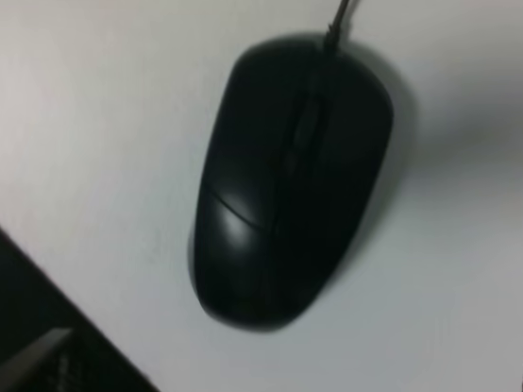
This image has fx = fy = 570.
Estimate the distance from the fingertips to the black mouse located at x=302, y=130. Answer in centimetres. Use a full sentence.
The distance separating the black mouse located at x=302, y=130 from the fingertips is 8.5 centimetres.
